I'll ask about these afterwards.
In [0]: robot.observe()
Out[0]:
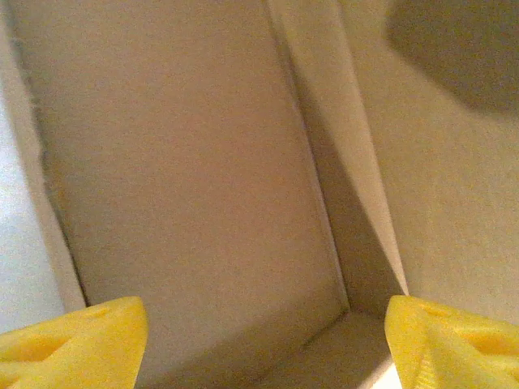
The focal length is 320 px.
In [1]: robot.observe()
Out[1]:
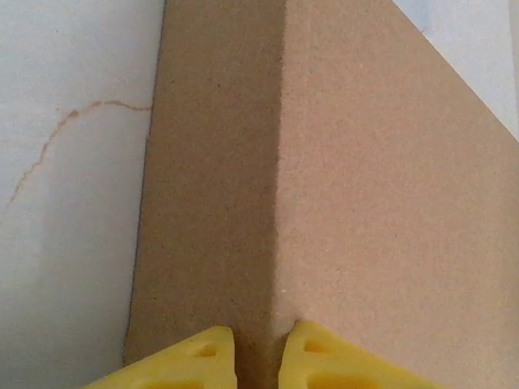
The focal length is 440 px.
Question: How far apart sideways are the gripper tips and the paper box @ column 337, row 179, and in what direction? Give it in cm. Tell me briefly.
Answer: Maybe 2 cm right.

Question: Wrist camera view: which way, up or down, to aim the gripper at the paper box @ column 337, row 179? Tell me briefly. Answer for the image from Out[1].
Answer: Up from the camera's view.

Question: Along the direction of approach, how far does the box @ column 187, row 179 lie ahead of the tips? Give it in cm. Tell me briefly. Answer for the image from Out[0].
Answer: The box @ column 187, row 179: 8 cm.

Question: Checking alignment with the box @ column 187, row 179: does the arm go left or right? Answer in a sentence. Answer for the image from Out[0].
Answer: I'd say left.

